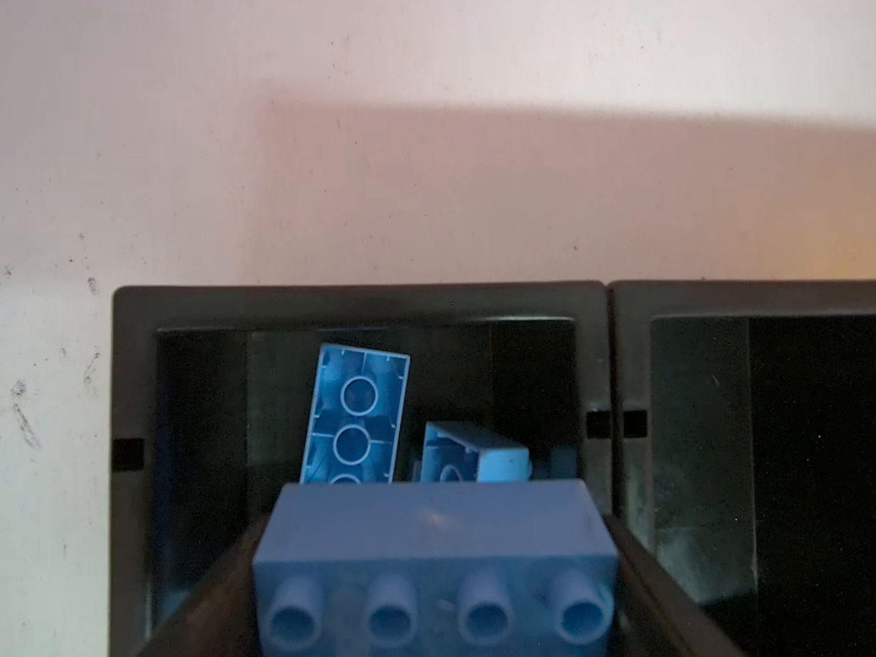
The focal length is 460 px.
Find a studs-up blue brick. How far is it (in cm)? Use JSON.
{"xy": [434, 592], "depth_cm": 7.2}
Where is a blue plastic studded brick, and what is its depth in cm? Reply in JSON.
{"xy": [360, 381], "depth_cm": 16.8}
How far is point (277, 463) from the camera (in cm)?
18.0
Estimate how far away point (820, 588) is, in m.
0.182
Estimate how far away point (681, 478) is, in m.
0.204
